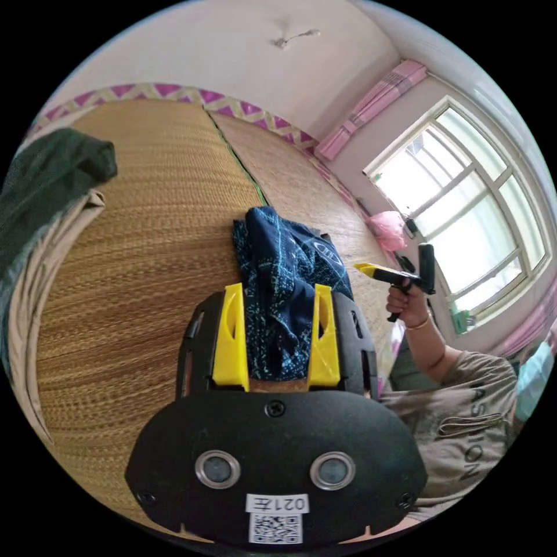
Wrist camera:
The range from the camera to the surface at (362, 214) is 47.5in.
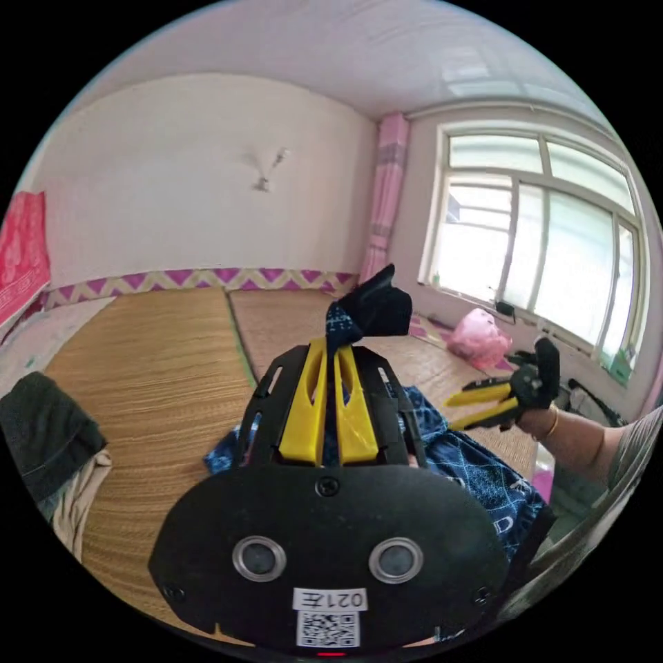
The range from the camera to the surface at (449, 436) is 16.0in.
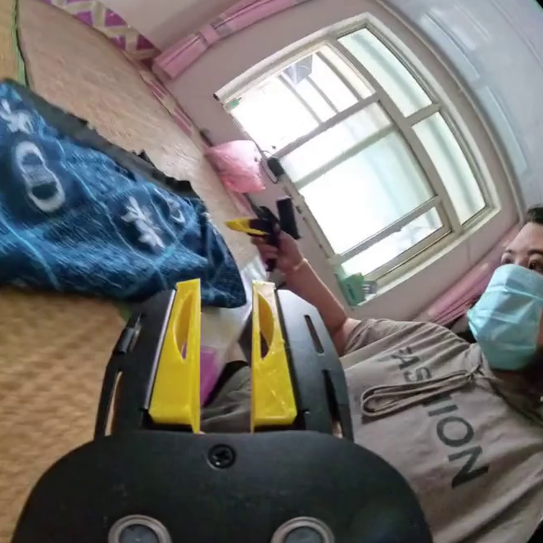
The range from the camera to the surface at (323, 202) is 69.3in.
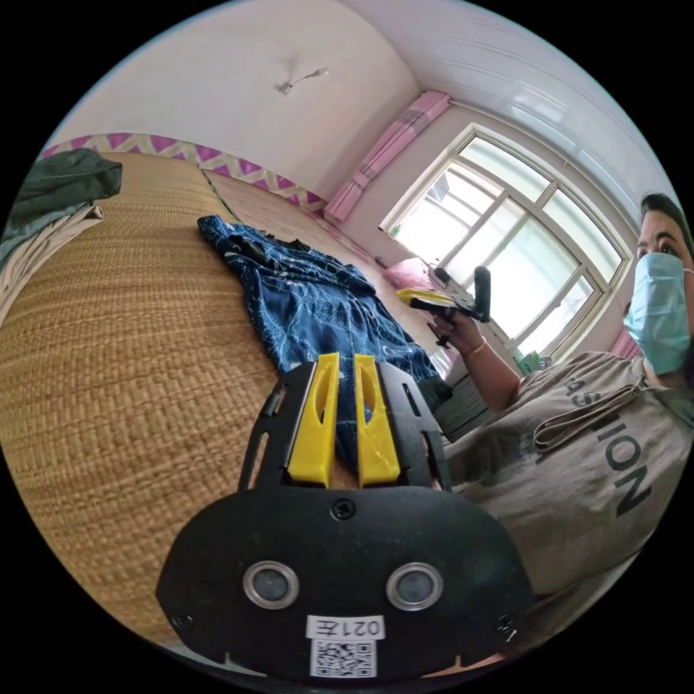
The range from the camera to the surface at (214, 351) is 7.2in.
